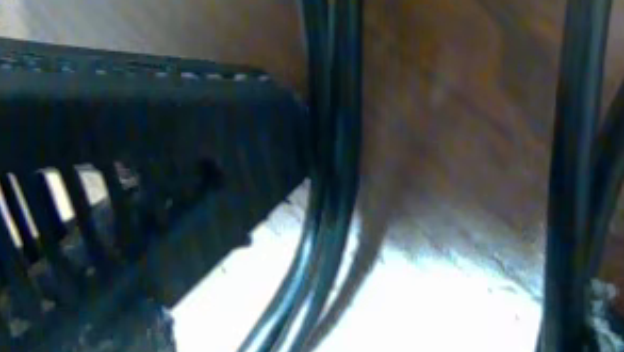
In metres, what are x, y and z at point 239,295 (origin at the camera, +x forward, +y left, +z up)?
(0.132, 0.013, -0.022)

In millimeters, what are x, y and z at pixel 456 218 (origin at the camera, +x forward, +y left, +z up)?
(101, -21, -6)

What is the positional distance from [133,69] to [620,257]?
71 mm

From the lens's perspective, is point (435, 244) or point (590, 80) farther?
point (435, 244)

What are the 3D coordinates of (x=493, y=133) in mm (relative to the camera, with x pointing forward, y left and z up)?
(95, -25, 6)

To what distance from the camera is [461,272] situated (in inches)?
4.07

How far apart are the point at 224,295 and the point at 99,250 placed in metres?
0.046

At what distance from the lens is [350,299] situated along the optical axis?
0.384ft

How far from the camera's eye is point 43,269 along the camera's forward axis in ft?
0.287

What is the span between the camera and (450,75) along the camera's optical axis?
0.096 m

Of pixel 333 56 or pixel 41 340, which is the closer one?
pixel 41 340

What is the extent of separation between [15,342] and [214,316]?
2.25 inches

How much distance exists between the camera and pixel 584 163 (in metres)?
0.085

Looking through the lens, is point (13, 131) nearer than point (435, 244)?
Yes

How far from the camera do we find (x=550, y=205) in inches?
3.54

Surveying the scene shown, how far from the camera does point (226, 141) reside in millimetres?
95

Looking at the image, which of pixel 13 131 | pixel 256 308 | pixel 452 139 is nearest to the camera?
pixel 13 131

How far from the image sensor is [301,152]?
105 mm

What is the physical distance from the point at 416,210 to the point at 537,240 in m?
0.019

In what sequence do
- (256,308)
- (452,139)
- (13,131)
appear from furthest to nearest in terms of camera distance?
(256,308) > (452,139) > (13,131)

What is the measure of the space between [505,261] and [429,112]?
0.024m

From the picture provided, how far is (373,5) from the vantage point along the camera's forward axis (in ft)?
0.330
